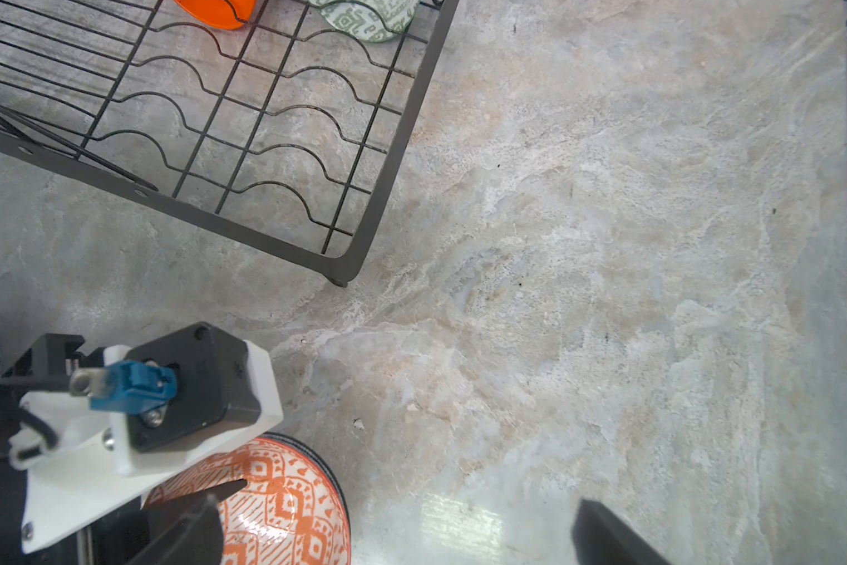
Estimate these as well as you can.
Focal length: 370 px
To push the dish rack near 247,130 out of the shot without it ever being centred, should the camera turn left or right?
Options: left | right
right
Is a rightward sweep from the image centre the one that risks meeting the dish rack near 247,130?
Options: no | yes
no
